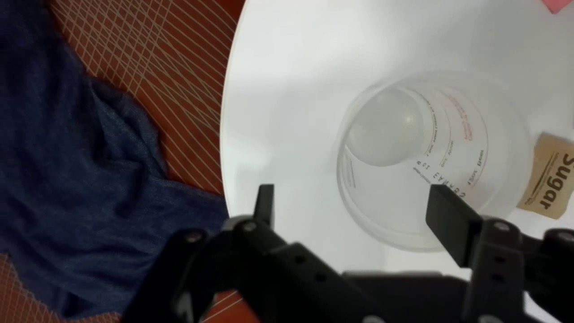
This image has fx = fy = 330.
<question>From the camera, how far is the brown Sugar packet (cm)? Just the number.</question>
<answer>26.3</answer>
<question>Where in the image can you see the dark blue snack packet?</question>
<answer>Can't see any dark blue snack packet</answer>
